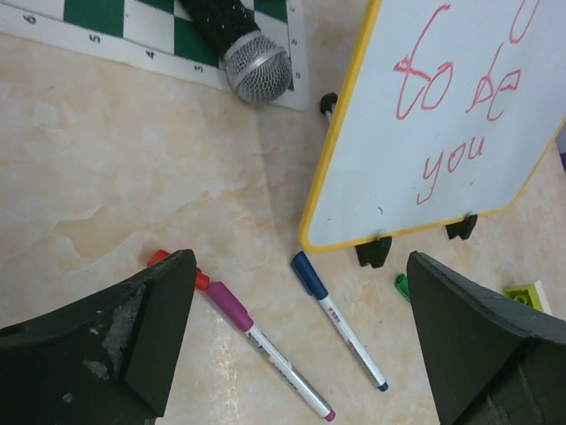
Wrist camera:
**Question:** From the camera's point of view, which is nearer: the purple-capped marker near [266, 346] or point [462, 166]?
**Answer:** the purple-capped marker near [266, 346]

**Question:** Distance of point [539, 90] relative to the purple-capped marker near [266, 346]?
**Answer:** roughly 34.2 centimetres

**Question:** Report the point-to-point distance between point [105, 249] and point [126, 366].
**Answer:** roughly 16.4 centimetres

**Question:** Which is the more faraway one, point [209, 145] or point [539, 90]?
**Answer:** point [539, 90]

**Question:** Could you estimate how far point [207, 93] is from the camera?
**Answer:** roughly 30.6 centimetres

